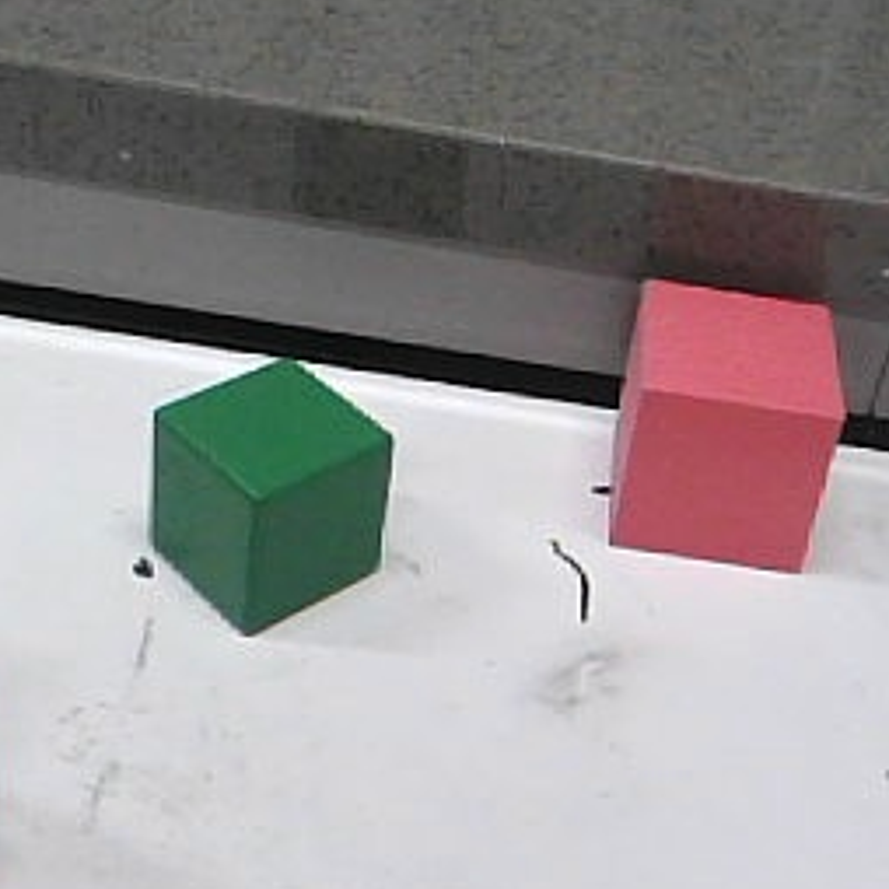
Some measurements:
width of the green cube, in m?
0.075 meters

